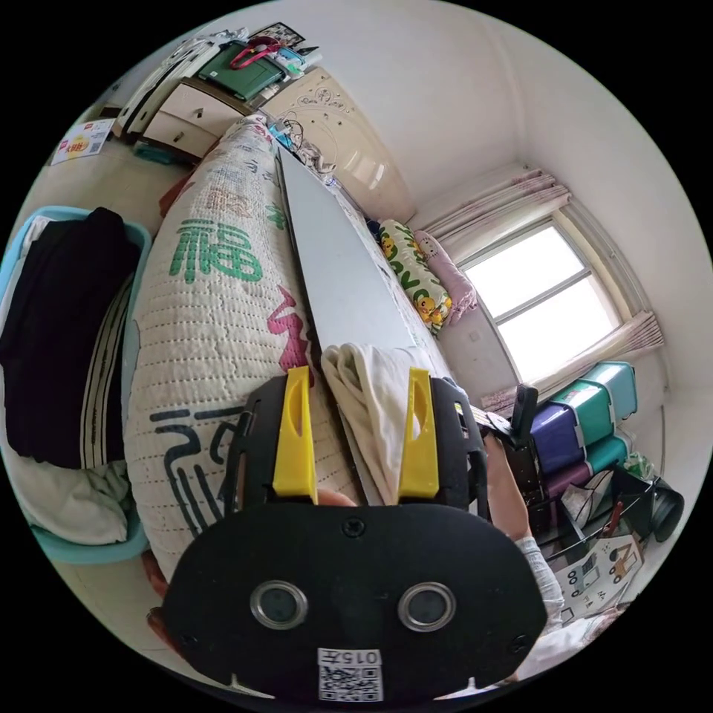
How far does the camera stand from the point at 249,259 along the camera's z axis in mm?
235

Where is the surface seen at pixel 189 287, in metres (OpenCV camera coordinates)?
(-0.167, -0.075, 0.154)

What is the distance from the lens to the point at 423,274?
186.4cm

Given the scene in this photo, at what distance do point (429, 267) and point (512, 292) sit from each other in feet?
4.360

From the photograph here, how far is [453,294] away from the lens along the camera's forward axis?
6.282 ft

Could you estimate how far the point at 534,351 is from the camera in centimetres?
205.9

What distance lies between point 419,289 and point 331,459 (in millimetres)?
1899

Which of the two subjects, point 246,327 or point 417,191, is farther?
point 417,191

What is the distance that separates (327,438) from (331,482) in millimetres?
47

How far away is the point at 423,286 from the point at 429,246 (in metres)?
0.676

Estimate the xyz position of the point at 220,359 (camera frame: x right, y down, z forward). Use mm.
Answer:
(-117, -4, 152)

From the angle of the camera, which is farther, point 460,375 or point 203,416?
point 460,375

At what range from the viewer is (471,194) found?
2.165 m

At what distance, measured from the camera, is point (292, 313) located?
264 mm

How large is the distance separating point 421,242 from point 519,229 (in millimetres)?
1665

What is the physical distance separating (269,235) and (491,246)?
3180 mm

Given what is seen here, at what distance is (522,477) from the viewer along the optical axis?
1.261 metres

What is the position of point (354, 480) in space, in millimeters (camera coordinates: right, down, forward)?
(-6, 131, 214)

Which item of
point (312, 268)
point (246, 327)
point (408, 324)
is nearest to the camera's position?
point (246, 327)

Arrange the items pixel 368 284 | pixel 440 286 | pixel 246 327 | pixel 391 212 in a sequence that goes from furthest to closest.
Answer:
1. pixel 391 212
2. pixel 440 286
3. pixel 368 284
4. pixel 246 327

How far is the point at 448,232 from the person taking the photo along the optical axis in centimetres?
238.8

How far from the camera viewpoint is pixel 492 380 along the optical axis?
2155mm

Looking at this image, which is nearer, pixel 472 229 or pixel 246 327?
pixel 246 327
